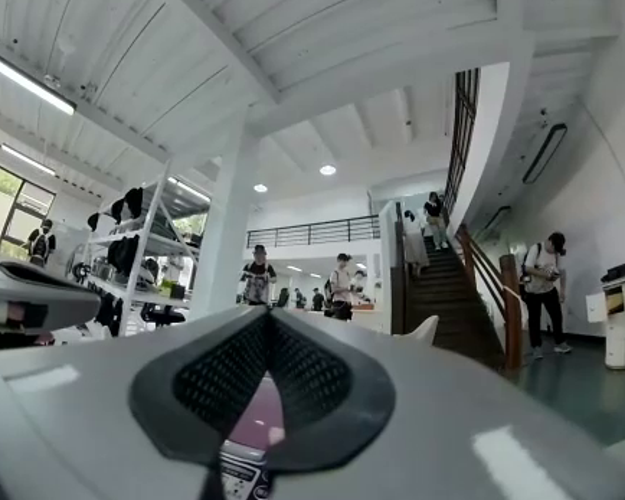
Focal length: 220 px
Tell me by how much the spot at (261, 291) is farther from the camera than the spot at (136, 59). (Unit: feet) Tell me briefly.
6.2 ft.
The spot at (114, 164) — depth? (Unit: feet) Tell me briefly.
Roughly 8.5 ft from the viewpoint.
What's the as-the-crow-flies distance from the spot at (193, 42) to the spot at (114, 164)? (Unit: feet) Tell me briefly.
About 9.8 ft.
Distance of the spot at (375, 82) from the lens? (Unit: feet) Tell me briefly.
Maybe 4.2 ft.
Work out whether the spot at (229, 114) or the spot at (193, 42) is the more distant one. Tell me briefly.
the spot at (229, 114)
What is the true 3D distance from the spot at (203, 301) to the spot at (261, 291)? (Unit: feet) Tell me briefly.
Straight line: 5.2 ft.
